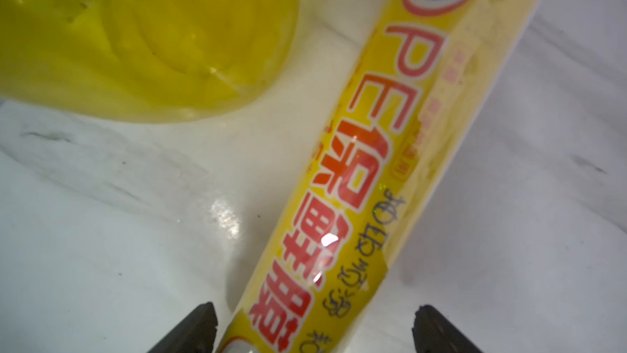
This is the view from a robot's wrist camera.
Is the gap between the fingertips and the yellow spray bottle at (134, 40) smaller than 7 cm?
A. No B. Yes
A.
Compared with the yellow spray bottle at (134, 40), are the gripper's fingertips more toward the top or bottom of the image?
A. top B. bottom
B.
